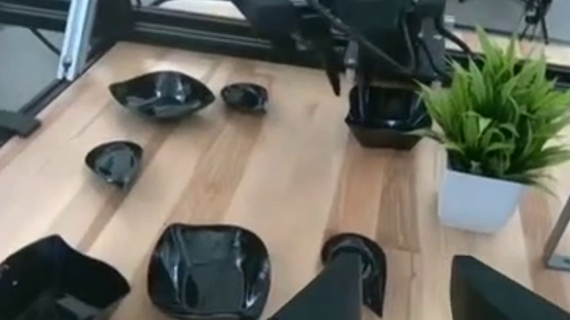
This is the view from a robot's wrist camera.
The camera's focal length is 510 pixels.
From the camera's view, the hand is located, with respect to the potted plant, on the left.
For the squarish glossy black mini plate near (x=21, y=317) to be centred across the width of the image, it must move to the right.
